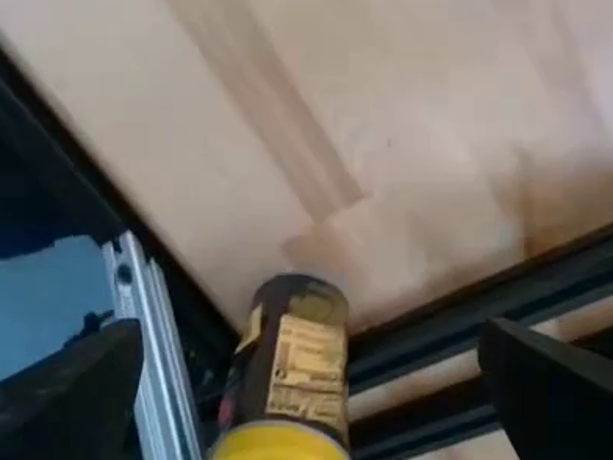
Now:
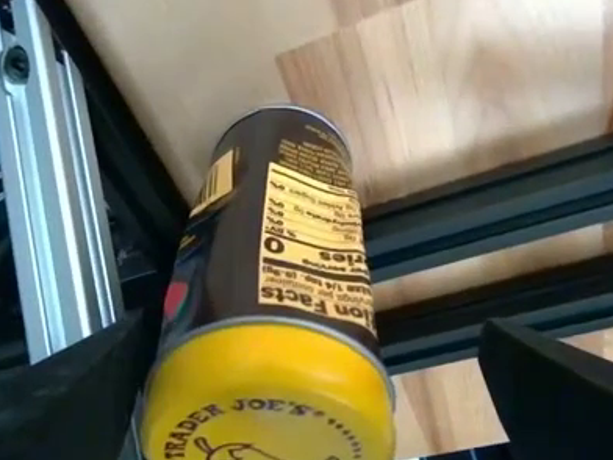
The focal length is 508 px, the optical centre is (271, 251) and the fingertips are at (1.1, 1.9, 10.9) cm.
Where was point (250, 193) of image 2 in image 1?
[269, 338]
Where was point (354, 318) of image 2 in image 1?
[325, 418]
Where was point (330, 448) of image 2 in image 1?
out of view
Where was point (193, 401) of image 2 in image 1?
out of view
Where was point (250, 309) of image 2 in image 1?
[262, 415]
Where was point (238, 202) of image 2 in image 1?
[262, 344]
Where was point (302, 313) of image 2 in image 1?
[291, 417]
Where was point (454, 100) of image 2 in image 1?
[407, 254]
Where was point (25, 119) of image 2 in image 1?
[131, 306]
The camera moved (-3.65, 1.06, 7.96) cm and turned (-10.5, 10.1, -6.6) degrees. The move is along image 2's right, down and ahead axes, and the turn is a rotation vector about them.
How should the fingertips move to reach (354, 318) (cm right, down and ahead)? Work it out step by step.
Same point in image 1: (325, 418)
Lens distortion: small
Corrected for the turn = (325, 418) rotated by (10.5, -10.1, 6.6) degrees = (221, 319)
Disparity in x = 221 − 354 = -133 px
Pixels from centre = 221 − 271 = -50 px
Depth = (focal length × move right − pixels from centre × move ahead) / disparity = (508 × (-3.65) − (-50) × 7.96) / (-133) = (-1854.2 − (-398)) / (-133) = -1456.2 / (-133) = 10.9 cm
Right of the camera = (x − centre x) × depth / focal length = (354 − 271) × 10.9 / 508 = 1.8 cm
Down from the camera = (y − centre y) × depth / focal length = (318 − 251) × 10.9 / 508 = 1.4 cm
Offset = (right, down, depth) − fingertips = (1.8, 1.4, 10.9) − (1.1, 1.9, 10.9) = (0.7, -0.5, 0.0) cm
If I closed now, would that point be between the fingertips? yes
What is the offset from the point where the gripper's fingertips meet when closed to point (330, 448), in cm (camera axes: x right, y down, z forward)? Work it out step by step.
Same point in image 1: out of view, so can't triangulate
Depth by eye ≈ 9.8 cm
Right of the camera = (x − centre x) × depth / focal length = (330 − 271) × 9.8 / 508 = 1.1 cm
Down from the camera = (y − centre y) × depth / focal length = (448 − 251) × 9.8 / 508 = 3.8 cm
Offset = (right, down, depth) − fingertips = (1.1, 3.8, 9.8) − (1.1, 1.9, 10.9) = (0.0, 1.9, -1.1) cm
If I closed now, would that point be between the fingertips? maybe
